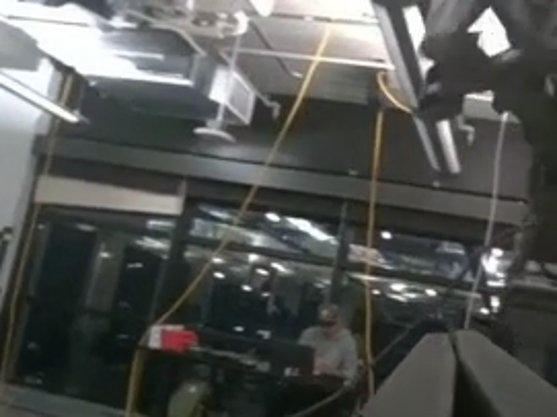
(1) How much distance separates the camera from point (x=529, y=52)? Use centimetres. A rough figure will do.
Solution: Roughly 45 cm from the viewpoint.
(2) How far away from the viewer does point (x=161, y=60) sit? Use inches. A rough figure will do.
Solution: It's about 199 in away.
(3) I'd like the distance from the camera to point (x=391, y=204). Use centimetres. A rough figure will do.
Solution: Depth: 504 cm.
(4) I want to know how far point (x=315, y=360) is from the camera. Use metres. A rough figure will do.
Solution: About 4.40 m from the camera.
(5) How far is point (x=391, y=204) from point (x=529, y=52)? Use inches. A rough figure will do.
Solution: roughly 183 in
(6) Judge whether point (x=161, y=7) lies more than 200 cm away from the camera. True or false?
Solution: True
